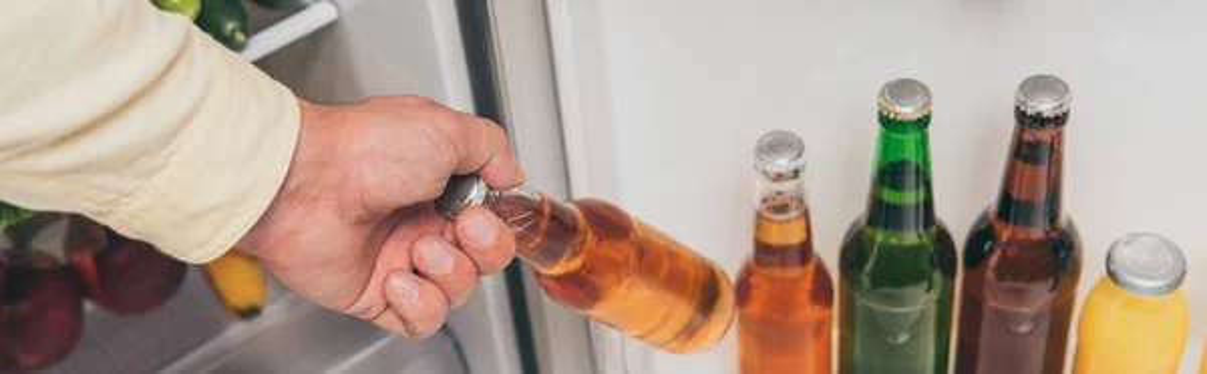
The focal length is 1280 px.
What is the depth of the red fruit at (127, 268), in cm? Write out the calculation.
Edges: (90, 256), (170, 298)
True span ≈ 6.9 cm
Span in pixels = √((170 − 90)² + (298 − 256)²) = 90 px
Distance from the camera = focal length × true span ÷ span in pixels = 1280 × 6.9 ÷ 90 = 98.1 cm
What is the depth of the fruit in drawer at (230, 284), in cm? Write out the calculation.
Edges: (223, 253), (257, 315)
True span ≈ 5.5 cm
Span in pixels = √((257 − 223)² + (315 − 253)²) = 71 px
Distance from the camera = focal length × true span ÷ span in pixels = 1280 × 5.5 ÷ 71 = 99.2 cm
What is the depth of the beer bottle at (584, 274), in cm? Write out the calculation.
Edges: (447, 182), (731, 324)
True span ≈ 20.0 cm
Span in pixels = √((731 − 447)² + (324 − 182)²) = 318 px
Distance from the camera = focal length × true span ÷ span in pixels = 1280 × 20.0 ÷ 318 = 80.5 cm
